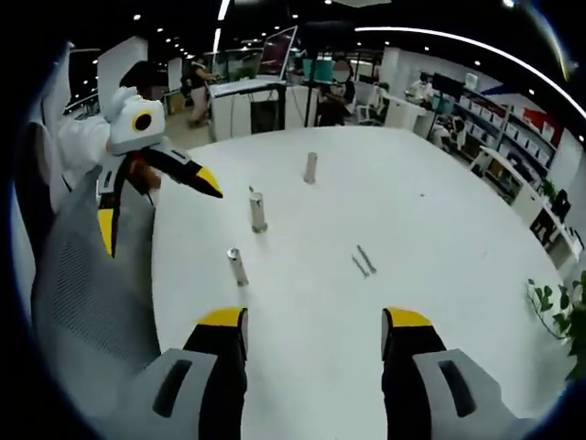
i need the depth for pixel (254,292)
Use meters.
0.23 m
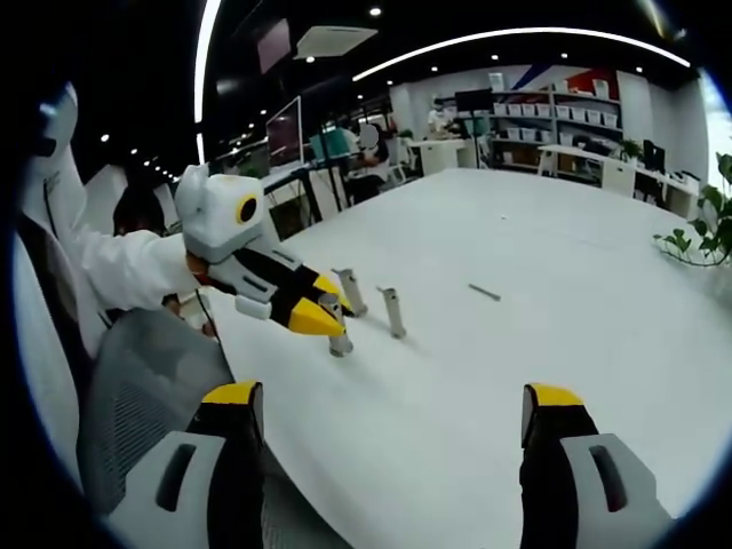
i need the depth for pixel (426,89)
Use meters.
4.59 m
